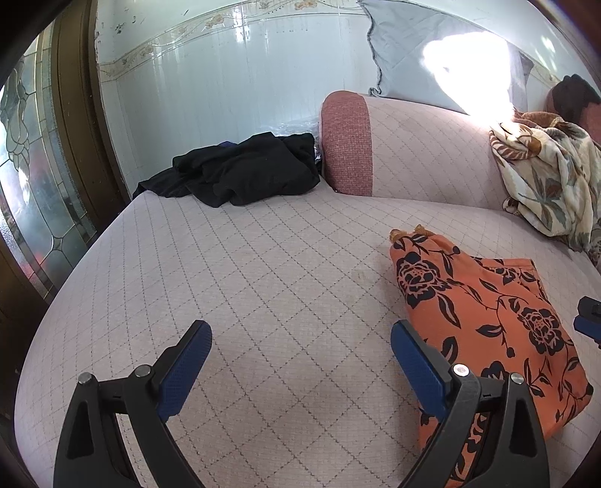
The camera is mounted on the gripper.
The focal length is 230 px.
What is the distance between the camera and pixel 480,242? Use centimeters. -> 29.3 cm
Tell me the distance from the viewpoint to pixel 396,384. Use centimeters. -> 16.0 cm
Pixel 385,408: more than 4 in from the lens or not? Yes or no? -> Yes
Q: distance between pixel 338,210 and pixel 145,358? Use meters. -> 0.347 m
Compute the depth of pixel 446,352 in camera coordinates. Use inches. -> 5.1 in
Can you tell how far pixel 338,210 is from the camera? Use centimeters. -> 37.5 cm
